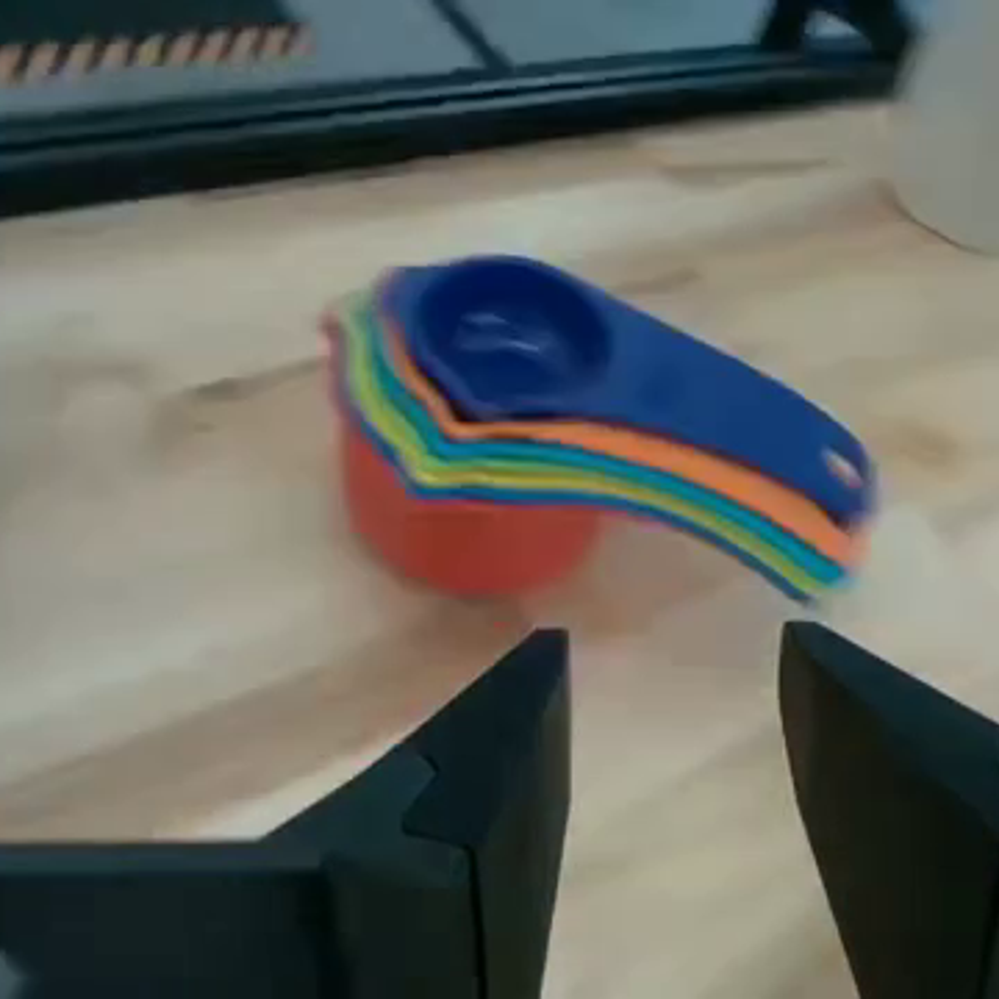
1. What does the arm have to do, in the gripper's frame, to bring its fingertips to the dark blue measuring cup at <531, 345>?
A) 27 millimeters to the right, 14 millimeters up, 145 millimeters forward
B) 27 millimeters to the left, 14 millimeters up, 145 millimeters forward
B
